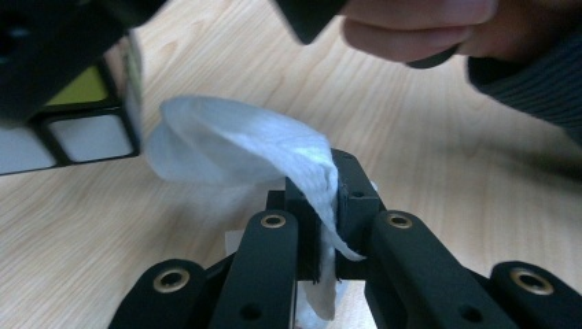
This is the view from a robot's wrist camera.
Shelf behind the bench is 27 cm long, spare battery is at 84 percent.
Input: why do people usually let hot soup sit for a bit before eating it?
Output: They let it cool so it doesn't burn their mouth.
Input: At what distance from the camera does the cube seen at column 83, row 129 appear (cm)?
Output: 7 cm
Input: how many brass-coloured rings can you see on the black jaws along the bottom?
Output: Four
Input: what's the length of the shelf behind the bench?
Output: 27 cm
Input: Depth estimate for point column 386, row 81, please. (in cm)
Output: 21 cm
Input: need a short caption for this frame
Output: Black gripper pinching a crumpled white sheet over a wood-grain table
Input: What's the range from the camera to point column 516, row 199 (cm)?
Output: 16 cm
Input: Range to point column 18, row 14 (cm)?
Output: 4 cm
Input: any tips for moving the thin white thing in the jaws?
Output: Pull slowly and gently so it doesn't tear
